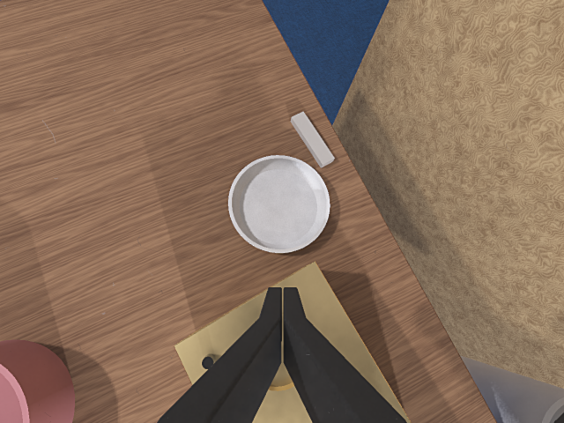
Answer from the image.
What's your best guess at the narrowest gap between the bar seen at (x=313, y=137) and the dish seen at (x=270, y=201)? around 0.6 in
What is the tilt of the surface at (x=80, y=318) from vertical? around 90°
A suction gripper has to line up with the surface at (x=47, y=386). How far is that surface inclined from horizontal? around 90°
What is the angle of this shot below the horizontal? around 74°
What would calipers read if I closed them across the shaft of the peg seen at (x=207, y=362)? around 0.3 in
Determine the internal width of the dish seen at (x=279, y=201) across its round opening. around 3.7 in
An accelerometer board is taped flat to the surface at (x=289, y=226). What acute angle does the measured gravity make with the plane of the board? around 90°
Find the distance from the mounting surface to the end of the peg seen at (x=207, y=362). around 0.4 in
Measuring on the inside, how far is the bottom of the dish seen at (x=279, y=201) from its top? around 0.5 in
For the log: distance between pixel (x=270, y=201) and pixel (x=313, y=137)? around 3.3 in
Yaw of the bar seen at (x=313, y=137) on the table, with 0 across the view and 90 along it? around 59°
